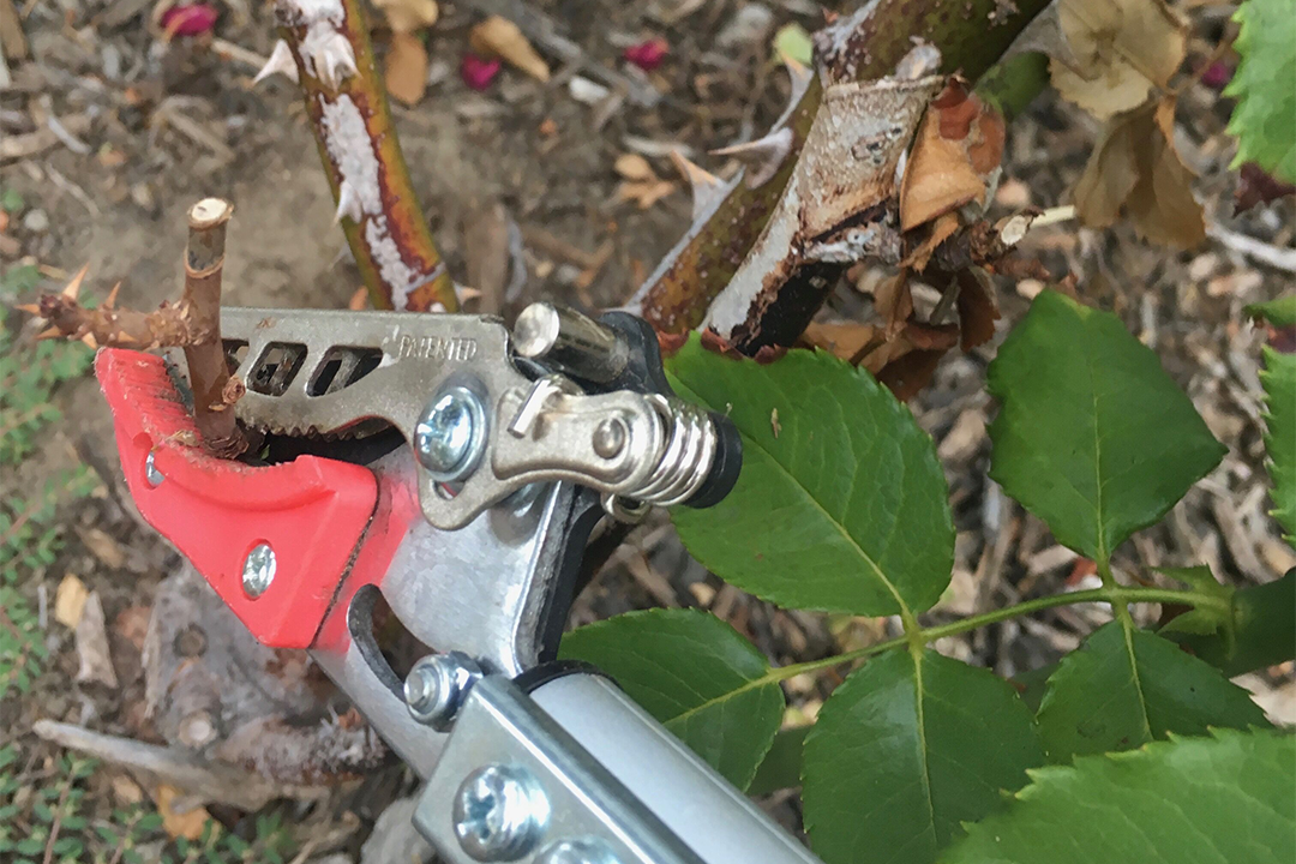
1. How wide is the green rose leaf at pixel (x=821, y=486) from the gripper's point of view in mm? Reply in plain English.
Maybe 35 millimeters.
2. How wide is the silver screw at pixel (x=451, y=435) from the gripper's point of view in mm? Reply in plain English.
Maybe 12 millimeters.
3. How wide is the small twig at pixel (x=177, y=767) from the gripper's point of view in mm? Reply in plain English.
Maybe 7 millimeters.
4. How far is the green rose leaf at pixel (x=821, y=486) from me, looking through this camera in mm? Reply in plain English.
It's roughly 180 millimeters from the lens.
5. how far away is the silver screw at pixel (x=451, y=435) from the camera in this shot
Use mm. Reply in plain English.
Roughly 154 millimeters from the viewpoint.
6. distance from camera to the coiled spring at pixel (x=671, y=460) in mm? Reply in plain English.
Estimated at 135 millimeters.
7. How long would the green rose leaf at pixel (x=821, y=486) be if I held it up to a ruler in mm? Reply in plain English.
Probably 50 millimeters.
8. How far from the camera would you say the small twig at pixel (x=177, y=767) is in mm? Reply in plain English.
Its depth is about 262 millimeters.
